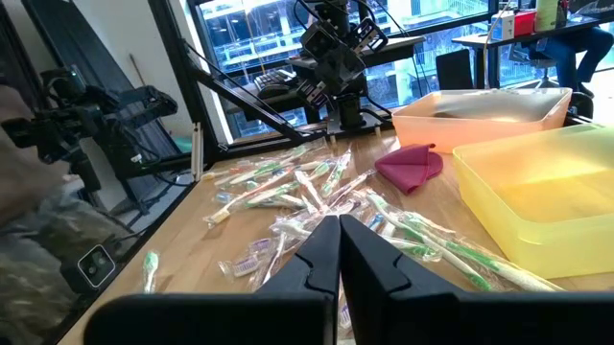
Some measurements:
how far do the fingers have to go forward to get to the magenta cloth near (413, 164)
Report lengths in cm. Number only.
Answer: 38.9
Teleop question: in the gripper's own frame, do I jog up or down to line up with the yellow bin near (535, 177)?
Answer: down
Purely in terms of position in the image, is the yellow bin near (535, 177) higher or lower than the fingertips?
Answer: higher
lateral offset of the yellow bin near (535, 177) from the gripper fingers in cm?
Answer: right: 28.4
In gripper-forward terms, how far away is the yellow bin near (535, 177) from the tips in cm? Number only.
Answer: 28.5
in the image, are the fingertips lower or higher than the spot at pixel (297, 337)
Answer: higher
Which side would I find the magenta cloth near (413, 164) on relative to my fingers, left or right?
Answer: right
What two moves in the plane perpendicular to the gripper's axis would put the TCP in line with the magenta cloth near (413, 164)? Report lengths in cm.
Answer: right: 15.3 and down: 11.2
